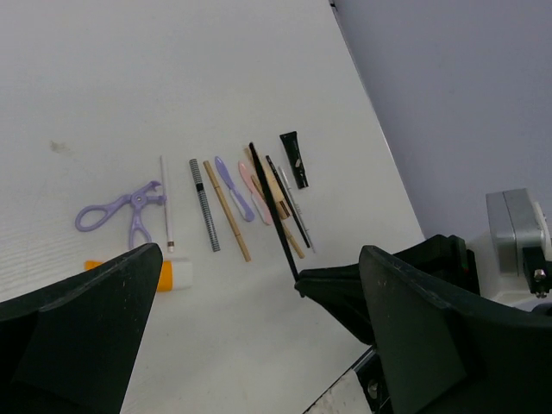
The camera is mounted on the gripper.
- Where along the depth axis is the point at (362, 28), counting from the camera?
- approximately 76.3 cm
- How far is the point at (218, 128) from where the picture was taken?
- approximately 49.8 cm
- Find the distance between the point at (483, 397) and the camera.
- approximately 6.7 cm
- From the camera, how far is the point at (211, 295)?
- approximately 43.4 cm
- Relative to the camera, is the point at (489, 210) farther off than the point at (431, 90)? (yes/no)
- no
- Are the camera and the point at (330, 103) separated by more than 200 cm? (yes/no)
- no
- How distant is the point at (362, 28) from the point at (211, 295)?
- approximately 68.4 cm
